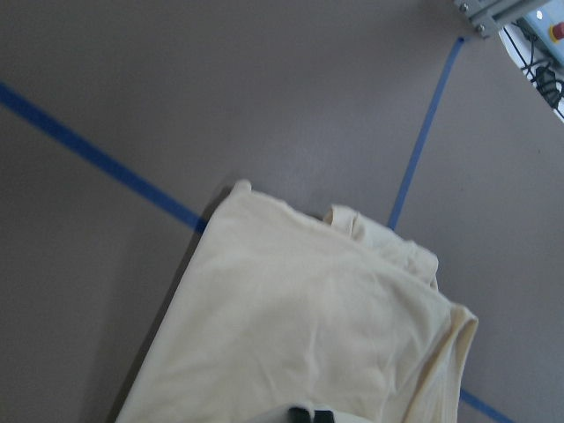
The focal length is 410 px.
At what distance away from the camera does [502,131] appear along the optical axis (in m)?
0.495

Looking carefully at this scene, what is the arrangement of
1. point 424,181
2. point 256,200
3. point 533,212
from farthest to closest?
point 533,212 → point 424,181 → point 256,200

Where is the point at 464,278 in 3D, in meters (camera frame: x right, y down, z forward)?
(0.187, 0.067, 0.420)

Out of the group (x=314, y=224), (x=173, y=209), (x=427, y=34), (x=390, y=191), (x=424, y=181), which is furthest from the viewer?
(x=427, y=34)

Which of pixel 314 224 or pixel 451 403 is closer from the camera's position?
pixel 314 224

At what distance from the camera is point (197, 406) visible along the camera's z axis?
263 millimetres

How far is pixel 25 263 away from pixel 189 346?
0.109 m

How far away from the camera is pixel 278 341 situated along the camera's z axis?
29.8cm

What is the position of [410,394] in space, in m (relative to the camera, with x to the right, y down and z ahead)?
(0.112, 0.159, 0.360)

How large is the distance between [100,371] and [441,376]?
0.291 meters

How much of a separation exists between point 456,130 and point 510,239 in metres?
0.143

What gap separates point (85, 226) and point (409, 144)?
302mm

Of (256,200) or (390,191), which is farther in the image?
(390,191)

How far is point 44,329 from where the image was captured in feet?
0.759

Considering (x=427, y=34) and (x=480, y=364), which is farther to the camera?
(x=427, y=34)

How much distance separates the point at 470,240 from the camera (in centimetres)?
43.5

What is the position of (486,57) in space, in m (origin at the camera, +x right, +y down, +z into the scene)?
(0.248, -0.189, 0.495)

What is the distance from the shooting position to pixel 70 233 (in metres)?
0.245

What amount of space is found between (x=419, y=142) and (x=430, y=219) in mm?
79

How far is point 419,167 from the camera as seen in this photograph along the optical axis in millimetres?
410

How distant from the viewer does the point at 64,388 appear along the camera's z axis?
23.2 cm

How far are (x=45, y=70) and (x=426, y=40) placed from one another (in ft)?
1.212

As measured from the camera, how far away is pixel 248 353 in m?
0.285
